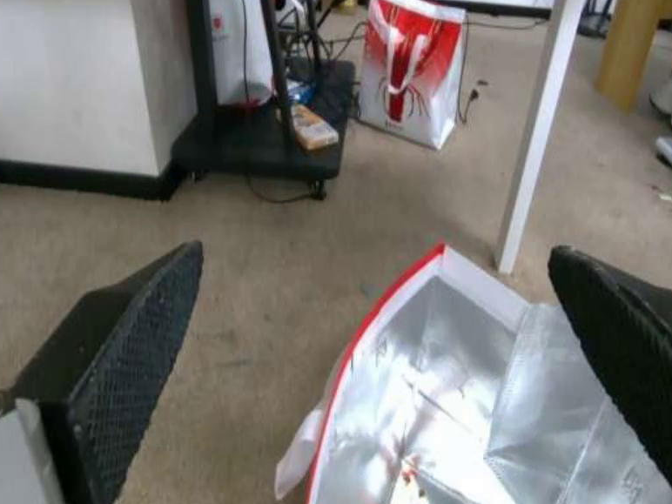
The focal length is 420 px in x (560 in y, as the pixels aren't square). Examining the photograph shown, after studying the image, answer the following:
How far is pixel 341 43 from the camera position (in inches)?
79.20

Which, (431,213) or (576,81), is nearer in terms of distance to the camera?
(431,213)

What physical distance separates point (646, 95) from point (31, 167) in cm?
221.1

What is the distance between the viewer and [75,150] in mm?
996

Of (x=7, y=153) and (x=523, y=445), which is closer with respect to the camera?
(x=523, y=445)

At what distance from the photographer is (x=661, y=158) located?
1.321 meters

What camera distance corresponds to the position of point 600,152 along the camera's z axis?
4.367 ft

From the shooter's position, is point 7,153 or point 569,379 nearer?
point 569,379

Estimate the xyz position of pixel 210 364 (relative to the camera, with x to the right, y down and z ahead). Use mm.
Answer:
(-212, 141, 710)

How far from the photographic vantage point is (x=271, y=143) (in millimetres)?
1085

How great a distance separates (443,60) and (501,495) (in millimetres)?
928

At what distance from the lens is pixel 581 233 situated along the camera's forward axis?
1.011 metres

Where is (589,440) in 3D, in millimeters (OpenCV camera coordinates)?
(241, 134, 400)

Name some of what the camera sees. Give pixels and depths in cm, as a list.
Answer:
- black stand (268, 140): 109.9 cm

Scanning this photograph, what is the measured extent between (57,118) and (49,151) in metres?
0.079

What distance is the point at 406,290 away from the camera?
15.68 inches

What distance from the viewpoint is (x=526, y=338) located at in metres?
0.384

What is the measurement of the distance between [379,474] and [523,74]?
5.652 feet
